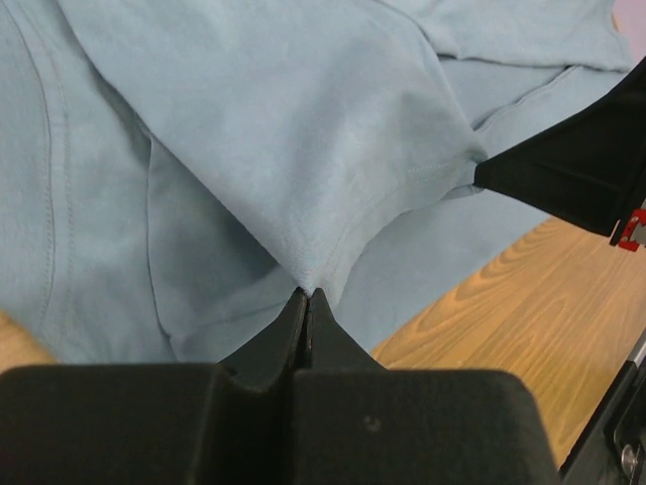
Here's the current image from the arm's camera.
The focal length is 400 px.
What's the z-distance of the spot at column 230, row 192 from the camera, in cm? 17.1
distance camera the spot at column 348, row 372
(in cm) 3.3
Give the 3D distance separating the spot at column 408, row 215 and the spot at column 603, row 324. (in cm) 29.3
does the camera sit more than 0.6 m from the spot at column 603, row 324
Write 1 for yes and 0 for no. 0
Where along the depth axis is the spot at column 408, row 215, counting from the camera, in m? 0.264
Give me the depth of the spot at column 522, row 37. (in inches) 15.2
